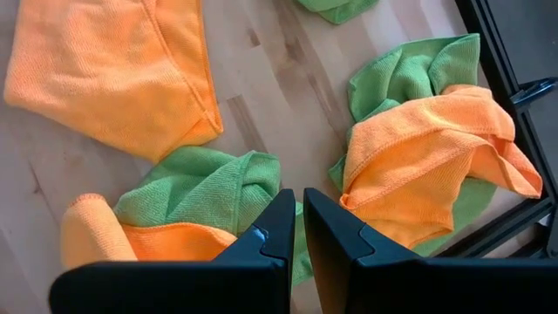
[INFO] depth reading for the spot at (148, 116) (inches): 10.7
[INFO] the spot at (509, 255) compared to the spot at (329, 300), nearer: spot at (329, 300)
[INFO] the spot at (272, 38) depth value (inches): 12.8
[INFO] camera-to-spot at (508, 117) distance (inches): 12.6
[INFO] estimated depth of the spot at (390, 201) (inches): 11.1
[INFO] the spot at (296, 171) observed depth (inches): 12.8
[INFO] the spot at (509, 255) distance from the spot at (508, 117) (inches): 7.3
